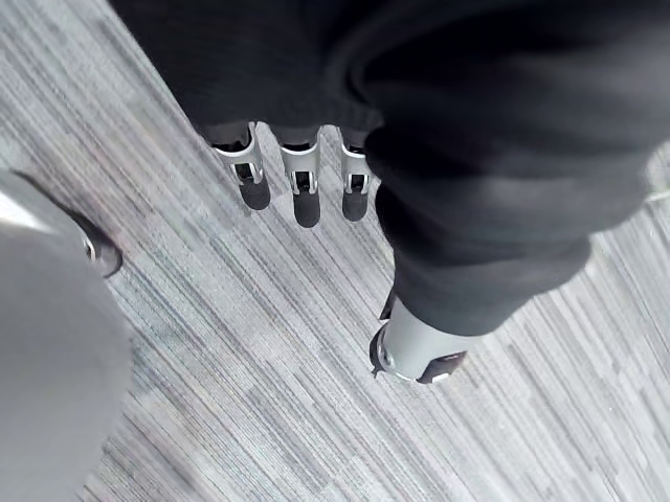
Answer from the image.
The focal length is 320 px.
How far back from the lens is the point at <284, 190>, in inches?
21.9 in
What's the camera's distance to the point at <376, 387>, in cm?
60.7 cm
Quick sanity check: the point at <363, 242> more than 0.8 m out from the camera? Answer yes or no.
no
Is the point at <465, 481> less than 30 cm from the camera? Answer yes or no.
no
